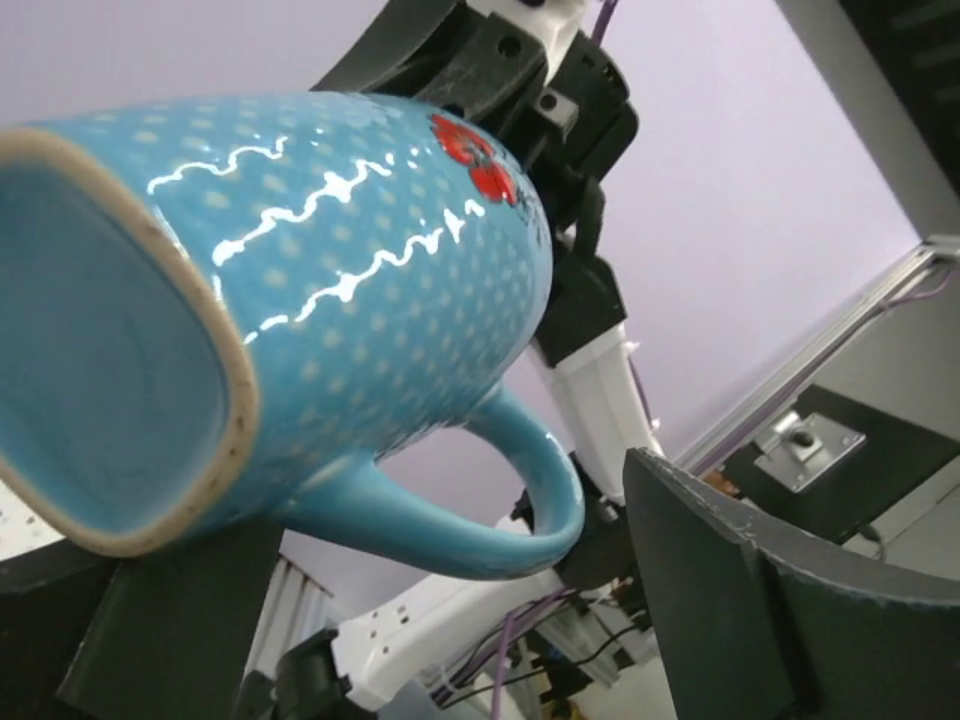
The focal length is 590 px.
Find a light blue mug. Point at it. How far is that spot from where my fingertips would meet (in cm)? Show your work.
Where the fingertips would meet: pixel (457, 461), depth ≈ 14.8 cm
Light blue mug: pixel (258, 291), depth ≈ 7.0 cm
Ahead = object depth - fingertip depth = 7.0 - 14.8 = -7.8 cm
Right of the fingertips ≈ -2.0 cm
Down from the fingertips ≈ -3.3 cm
Straight-line distance = sqrt(ahead^2 + right^2 + down^2) = sqrt((-7.8)^2 + (-2.0)^2 + (-3.3)^2) = 8.7 cm
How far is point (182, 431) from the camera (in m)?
0.072
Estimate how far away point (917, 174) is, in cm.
207.7
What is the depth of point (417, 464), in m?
0.780
